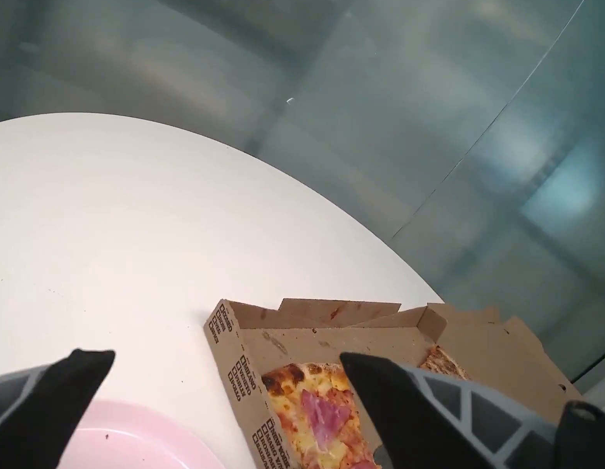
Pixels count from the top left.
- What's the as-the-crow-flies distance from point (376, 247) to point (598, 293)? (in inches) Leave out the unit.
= 43.3
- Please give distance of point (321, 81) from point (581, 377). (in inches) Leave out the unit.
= 69.5
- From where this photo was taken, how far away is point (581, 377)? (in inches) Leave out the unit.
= 65.1
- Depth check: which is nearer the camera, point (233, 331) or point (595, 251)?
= point (233, 331)
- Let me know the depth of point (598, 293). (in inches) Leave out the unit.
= 54.0
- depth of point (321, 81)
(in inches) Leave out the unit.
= 34.1
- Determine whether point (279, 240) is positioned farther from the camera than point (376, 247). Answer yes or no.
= No
